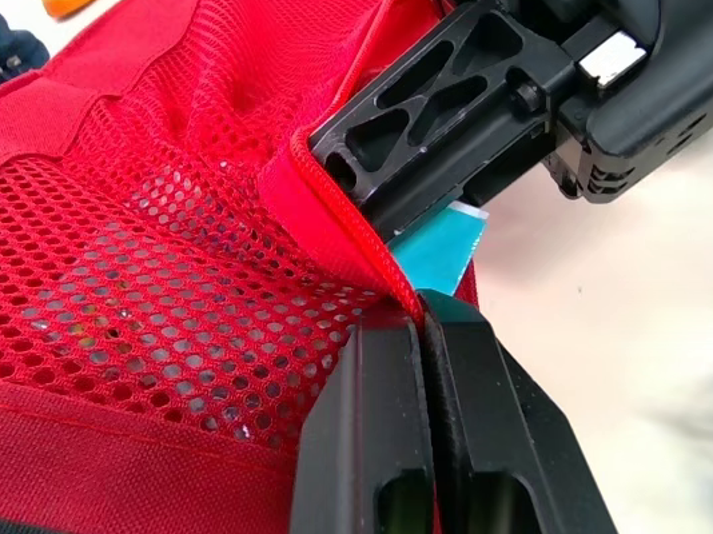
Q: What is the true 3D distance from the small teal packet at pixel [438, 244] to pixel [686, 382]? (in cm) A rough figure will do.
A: Roughly 8 cm.
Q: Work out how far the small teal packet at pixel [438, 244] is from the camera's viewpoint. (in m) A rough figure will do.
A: 0.10 m.
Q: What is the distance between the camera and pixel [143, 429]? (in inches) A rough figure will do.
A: 4 in or so.
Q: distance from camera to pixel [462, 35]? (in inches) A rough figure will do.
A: Depth: 4 in.
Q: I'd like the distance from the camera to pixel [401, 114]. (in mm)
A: Looks like 100 mm.
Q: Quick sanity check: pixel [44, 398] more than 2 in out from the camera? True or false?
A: true
